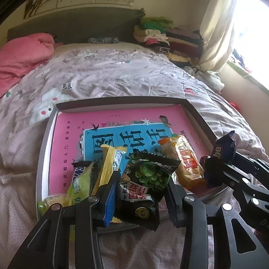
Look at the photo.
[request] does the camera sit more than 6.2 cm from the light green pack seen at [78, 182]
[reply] Yes
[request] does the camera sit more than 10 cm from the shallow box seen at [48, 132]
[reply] Yes
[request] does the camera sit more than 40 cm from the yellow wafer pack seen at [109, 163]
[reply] No
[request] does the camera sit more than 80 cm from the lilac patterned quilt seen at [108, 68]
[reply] No
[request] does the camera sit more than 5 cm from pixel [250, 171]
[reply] Yes
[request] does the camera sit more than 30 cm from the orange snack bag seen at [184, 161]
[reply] No
